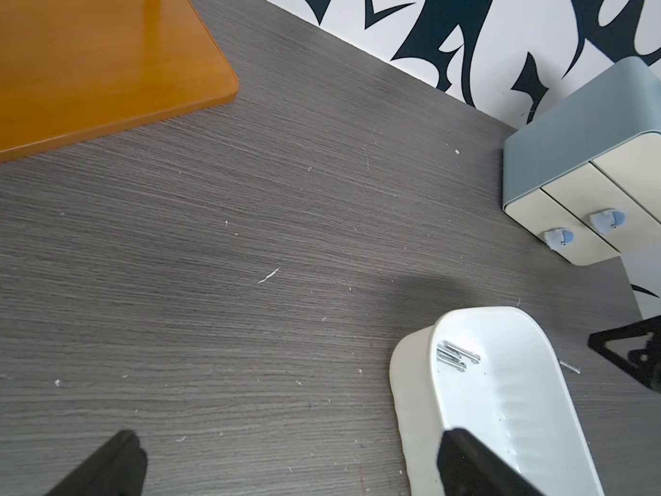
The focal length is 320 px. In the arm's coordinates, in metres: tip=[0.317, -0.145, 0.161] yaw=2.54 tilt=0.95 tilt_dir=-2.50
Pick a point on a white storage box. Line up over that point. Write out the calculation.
White storage box: pixel (508, 399)
Spot straight below the gripper: (194, 431)
Offset right in the image ~ 0.320 m
Offset up in the image ~ 0.025 m
Image right, in the arm's axes = (cos(yaw), sin(yaw)) = (cos(2.54), sin(2.54)) = (-0.824, 0.566)
Image up, in the arm's axes = (-sin(yaw), cos(yaw)) = (-0.566, -0.824)
Move = offset right * image right + offset up * image up = 0.320 * (-0.824, 0.566) + 0.025 * (-0.566, -0.824) = (-0.278, 0.161) m
New position = tip + move = (0.317, -0.145) + (-0.278, 0.161) = (0.039, 0.016) m
Distance to move = sqrt((-0.278)**2 + 0.161**2) = 0.321 m
Lined up before moving (within 0.02 m)? 0.321 >= 0.02, so no
